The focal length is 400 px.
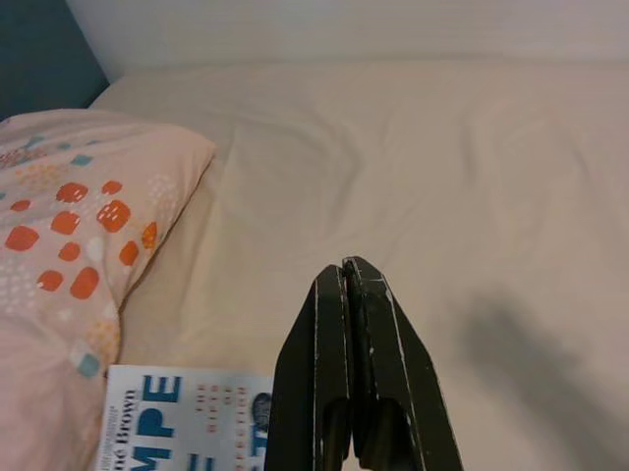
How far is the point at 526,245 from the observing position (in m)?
0.51

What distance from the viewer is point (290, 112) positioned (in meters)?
0.76

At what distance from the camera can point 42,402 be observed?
1.219 ft

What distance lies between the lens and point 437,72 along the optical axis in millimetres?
818

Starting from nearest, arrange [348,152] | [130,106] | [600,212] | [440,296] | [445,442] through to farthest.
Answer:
[445,442]
[440,296]
[600,212]
[348,152]
[130,106]

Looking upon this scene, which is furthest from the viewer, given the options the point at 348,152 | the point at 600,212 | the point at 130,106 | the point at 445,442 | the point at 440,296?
the point at 130,106

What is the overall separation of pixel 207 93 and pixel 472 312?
0.66 m

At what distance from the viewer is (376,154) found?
0.65 meters

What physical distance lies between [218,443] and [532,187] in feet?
1.69

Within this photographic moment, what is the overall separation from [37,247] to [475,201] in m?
0.54

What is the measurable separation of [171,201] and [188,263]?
9.3 centimetres

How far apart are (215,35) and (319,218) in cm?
53.8

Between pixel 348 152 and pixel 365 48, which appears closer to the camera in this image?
pixel 348 152

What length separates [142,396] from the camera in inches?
15.81

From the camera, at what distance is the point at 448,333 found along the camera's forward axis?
0.44 m

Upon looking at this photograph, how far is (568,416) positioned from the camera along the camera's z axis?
37.5cm

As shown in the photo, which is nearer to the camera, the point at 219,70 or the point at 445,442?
the point at 445,442

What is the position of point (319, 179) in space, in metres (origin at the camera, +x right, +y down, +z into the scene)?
(0.000, -0.086, 0.620)

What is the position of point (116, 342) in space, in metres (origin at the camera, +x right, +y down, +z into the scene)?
(-0.228, 0.121, 0.448)

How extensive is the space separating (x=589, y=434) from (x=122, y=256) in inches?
20.39

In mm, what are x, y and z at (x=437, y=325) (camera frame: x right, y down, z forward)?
(129, 99, 443)

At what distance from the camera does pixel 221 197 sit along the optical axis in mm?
622

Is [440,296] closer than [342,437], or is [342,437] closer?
[342,437]
